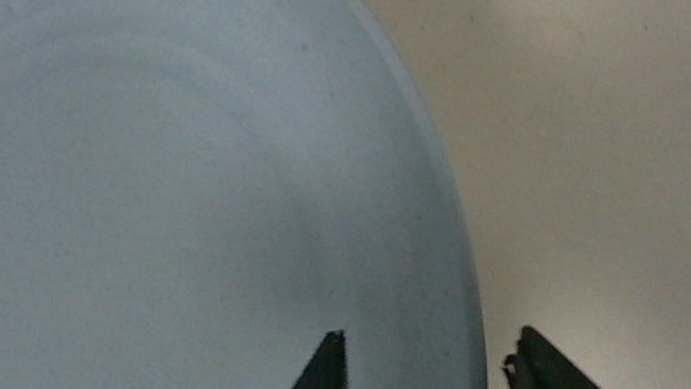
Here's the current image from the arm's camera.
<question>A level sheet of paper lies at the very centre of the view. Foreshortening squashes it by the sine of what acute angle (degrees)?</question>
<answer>69</answer>
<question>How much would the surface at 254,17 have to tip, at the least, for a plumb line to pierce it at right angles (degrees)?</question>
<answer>16</answer>
